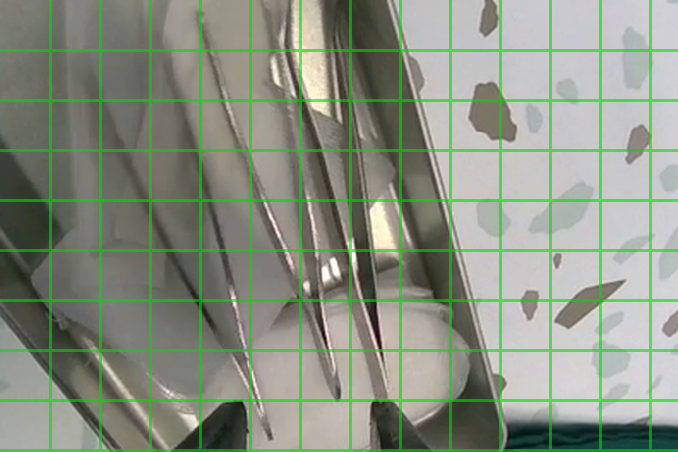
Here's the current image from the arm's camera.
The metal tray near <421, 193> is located six centimetres from the end effector's fingertips.
